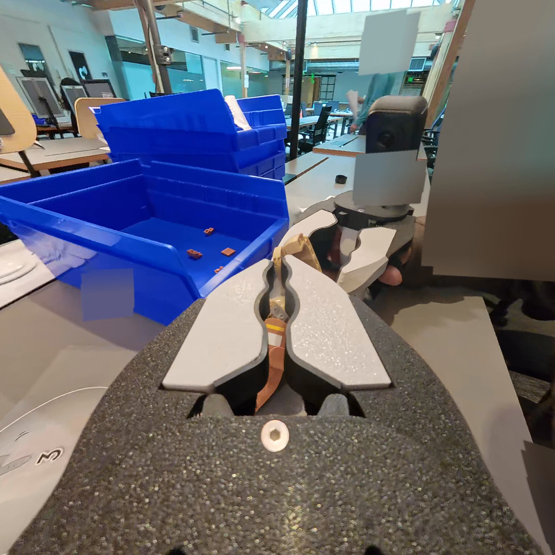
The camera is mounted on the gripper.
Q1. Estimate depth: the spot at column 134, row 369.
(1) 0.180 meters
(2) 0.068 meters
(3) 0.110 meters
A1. 2

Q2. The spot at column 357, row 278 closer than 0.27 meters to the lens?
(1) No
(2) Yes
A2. 2

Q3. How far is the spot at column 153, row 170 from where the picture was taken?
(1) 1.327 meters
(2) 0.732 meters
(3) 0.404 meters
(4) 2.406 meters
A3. 3

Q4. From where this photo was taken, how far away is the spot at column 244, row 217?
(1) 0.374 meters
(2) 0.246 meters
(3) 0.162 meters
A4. 1

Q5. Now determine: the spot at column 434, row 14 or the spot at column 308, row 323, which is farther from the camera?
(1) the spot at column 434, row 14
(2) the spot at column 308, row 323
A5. 1

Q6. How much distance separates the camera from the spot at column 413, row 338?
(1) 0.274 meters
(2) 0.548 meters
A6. 1

